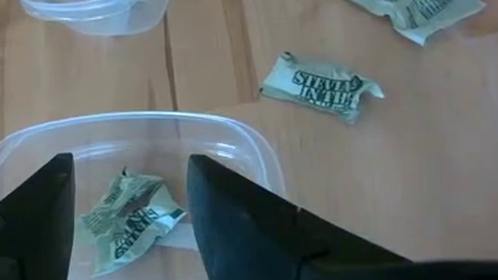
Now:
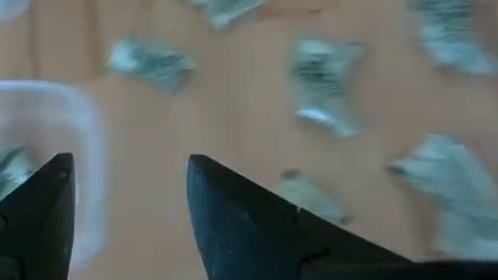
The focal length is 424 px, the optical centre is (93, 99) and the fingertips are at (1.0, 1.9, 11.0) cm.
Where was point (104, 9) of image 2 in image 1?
[254, 23]
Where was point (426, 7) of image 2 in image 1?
out of view
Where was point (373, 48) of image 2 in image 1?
out of view
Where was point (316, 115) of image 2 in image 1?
out of view
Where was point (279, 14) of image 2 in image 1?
out of view
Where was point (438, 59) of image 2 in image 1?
out of view
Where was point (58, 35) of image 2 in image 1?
[198, 54]
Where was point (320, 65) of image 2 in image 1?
out of view
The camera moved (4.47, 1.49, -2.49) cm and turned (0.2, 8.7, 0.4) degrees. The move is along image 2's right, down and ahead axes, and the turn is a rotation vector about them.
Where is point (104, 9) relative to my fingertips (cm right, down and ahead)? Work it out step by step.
In image 1: (254, 23)
Lens distortion: small
With the camera's turn undone = (254, 23) rotated by (-0.2, -8.7, -0.4) degrees = (183, 27)
Shift in x = 183 - 104 = 79 px
Pixels from centre = 183 - 93 = 90 px
Depth = (focal length × move right - pixels from centre × move ahead) / shift = (424 × 4.47 - 90 × (-2.49)) / 79 = (1895.28 - (-224.1)) / 79 = 2119.38 / 79 = 26.8 cm
Right of the camera = (x - centre x) × depth / focal length = (104 - 93) × 26.8 / 424 = 0.7 cm
Down from the camera = (y - centre y) × depth / focal length = (9 - 99) × 26.8 / 424 = -5.7 cm
Offset = (right, down, depth) - fingertips = (0.7, -5.7, 26.8) - (1.0, 1.9, 11.0) = (-0.3, -7.6, 15.8) cm
Would the fingertips close on that exact spot? no
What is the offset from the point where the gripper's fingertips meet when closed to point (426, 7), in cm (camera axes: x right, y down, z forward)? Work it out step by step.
In image 1: out of view, so can't triangulate
Depth ≈ 20.0 cm
Right of the camera ≈ 16.0 cm
Down from the camera ≈ -4.4 cm
Offset = (right, down, depth) - fingertips = (16.0, -4.4, 20.0) - (1.0, 1.9, 11.0) = (15.0, -6.3, 9.0) cm
Would the fingertips close on that exact spot? no
